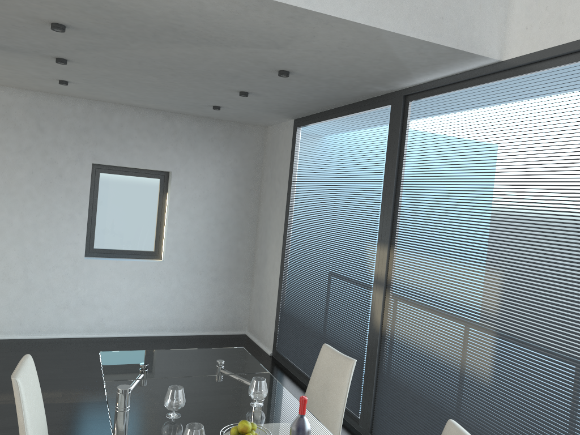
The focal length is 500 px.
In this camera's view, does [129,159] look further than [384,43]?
Yes

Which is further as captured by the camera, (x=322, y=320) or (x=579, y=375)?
(x=322, y=320)

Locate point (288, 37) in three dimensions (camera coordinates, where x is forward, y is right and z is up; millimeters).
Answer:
(2849, -8, 1023)

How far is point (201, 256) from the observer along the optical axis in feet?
20.6

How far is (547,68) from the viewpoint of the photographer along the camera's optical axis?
8.73ft

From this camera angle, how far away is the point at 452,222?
3241 mm

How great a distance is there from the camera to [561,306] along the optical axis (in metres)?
2.45

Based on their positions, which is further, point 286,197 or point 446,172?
point 286,197

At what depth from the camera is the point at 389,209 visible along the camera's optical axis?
3836 millimetres

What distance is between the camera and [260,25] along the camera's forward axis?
8.88ft

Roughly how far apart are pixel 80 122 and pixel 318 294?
10.7 feet

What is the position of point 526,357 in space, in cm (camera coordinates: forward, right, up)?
(263, 124, -73)

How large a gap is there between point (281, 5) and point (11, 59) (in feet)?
9.09

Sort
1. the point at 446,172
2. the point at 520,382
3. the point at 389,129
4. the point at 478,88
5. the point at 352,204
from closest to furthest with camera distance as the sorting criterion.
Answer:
1. the point at 520,382
2. the point at 478,88
3. the point at 446,172
4. the point at 389,129
5. the point at 352,204

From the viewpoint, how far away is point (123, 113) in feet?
19.0

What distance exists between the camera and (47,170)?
18.1ft

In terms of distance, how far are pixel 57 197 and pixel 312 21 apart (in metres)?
4.11

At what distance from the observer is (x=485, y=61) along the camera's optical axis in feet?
9.69

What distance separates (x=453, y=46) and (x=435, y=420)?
2286mm

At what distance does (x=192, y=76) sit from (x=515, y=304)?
2.88 metres

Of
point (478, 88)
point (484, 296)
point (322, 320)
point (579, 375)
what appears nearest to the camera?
point (579, 375)

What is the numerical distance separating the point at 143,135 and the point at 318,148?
7.16 feet

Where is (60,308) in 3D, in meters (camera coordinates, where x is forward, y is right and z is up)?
(5.67, -2.58, -1.03)
